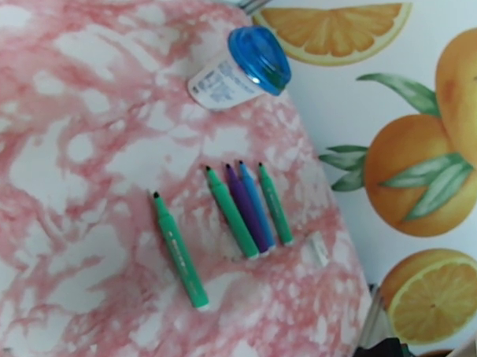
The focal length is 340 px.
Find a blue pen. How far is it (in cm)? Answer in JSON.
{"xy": [247, 179], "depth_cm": 42.6}
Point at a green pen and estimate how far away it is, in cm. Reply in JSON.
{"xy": [168, 226], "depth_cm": 31.2}
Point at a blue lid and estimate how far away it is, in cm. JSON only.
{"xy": [256, 49], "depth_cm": 34.1}
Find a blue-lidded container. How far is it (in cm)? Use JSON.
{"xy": [251, 68], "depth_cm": 33.9}
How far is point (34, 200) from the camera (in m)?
0.223
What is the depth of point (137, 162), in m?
0.313
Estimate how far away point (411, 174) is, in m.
0.626
